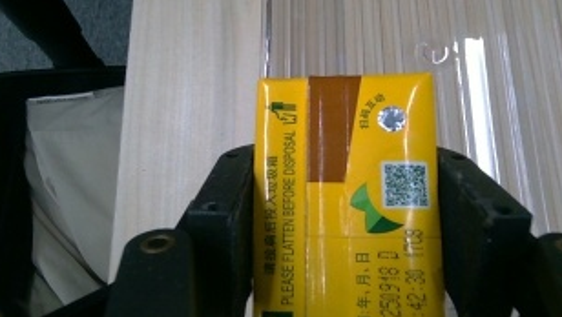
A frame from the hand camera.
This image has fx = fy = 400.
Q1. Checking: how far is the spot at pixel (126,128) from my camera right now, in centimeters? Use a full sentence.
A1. From the viewpoint of this photo, the spot at pixel (126,128) is 21.1 cm away.

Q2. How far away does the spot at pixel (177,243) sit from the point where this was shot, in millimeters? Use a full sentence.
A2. From where the picture was taken, the spot at pixel (177,243) is about 66 mm away.

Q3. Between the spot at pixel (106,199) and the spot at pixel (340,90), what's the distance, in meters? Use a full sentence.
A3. A straight line from the spot at pixel (106,199) to the spot at pixel (340,90) would be 0.260 m long.

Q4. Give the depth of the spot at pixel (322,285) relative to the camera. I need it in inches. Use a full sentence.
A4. Relative to the camera, the spot at pixel (322,285) sits at a depth of 2.7 in.

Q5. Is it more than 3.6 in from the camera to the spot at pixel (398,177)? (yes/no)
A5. No

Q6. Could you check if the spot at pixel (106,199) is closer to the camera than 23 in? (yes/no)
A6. Yes

